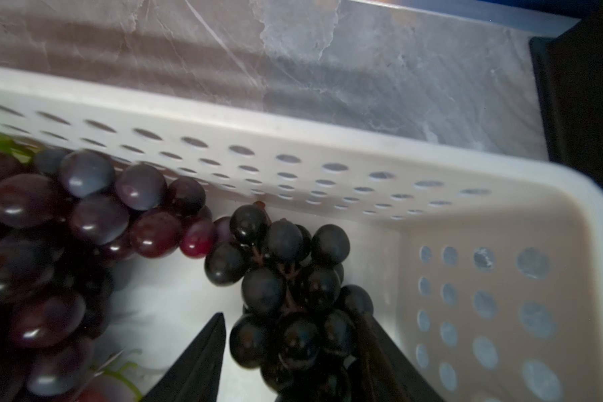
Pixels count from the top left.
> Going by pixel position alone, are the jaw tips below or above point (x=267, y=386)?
Above
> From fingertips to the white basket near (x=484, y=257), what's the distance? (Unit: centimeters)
About 7.8 centimetres
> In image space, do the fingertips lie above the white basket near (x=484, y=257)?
No
